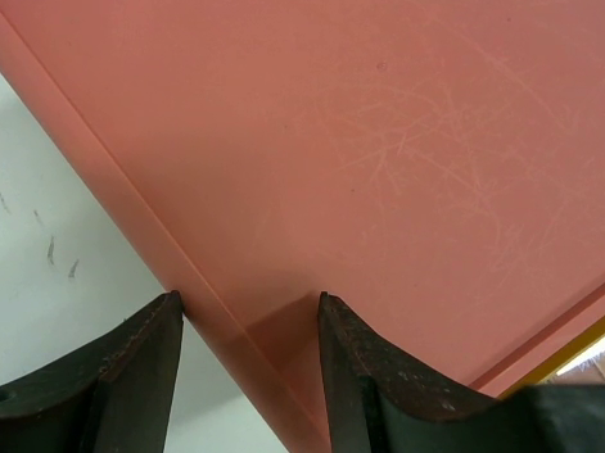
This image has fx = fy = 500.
The distance from the camera to pixel 560,139 is 0.158m.
From where the picture was taken, pixel 156,375 is about 0.115m away.
The estimated depth of pixel 215,365 from the camera is 0.296m.
Pixel 131,57 appears at a camera distance of 0.145m.
The estimated depth of pixel 414,247 from the camera is 0.155m.
